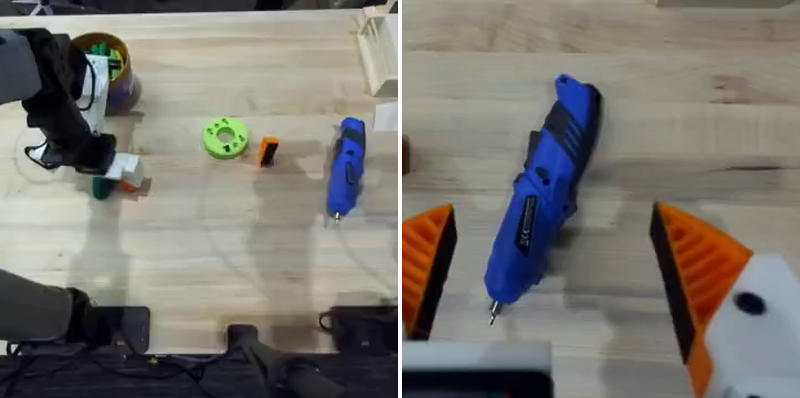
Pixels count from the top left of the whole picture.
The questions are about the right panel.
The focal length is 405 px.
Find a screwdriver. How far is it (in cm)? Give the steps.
Pixel: (542, 199)
Opposite edges: (509, 303), (582, 83)
Size in pixels = sqrt((582 - 509)**2 + (303 - 83)**2) = 232 px
True size ~ 19.7 cm
Distance from the camera = focal length * true size / size in pixels = 405 * 19.7 / 232 = 34.4 cm
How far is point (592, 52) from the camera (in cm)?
37.6
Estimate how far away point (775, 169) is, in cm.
36.2
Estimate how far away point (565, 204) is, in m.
0.343
